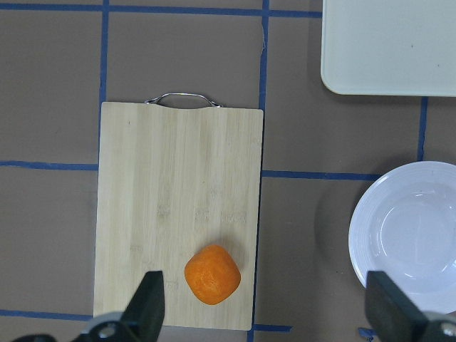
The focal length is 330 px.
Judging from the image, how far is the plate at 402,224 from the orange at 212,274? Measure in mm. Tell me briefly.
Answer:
My estimate is 293 mm.
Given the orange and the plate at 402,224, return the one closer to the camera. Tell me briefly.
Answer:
Should be the orange.
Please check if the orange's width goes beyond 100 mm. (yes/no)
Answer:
No
